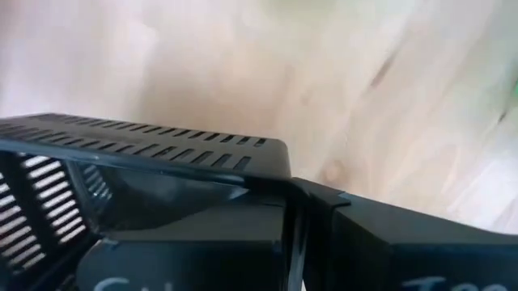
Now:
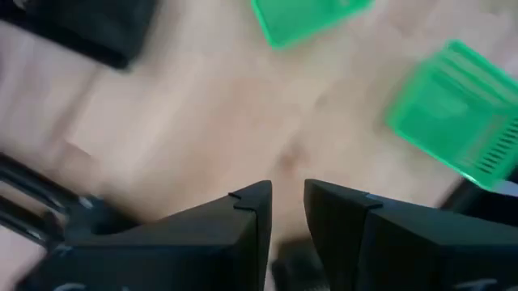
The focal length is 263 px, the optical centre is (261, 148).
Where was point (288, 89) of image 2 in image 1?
[315, 70]
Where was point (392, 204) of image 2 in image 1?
on the gripper
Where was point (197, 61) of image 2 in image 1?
[143, 54]
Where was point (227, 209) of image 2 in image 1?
on the gripper
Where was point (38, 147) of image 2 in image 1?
out of view
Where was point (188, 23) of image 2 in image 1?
out of view
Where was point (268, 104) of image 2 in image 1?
[282, 105]
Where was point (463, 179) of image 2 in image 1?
out of view
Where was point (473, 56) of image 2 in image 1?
out of view
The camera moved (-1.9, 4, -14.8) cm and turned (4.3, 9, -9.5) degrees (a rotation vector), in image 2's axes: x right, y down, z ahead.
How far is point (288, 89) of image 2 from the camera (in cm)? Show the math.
In image 1: (315, 70)
Lens distortion: small
With the camera's turn undone = (315, 70) rotated by (-4.3, -9, 9.5) degrees = (283, 99)
Disparity in y = 99 - 89 = 10 px
Pixels from centre = 99 - 148 = -49 px
Depth = (focal length * move down - pixels from centre * move ahead) / disparity = (263 * 4 - (-49) * (-14.8)) / 10 = (1052 - 725.2) / 10 = 326.8 / 10 = 32.7 cm
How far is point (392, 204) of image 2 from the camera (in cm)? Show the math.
In image 1: it moves with the camera, so can't triangulate
Depth by eye ~ 6.5 cm
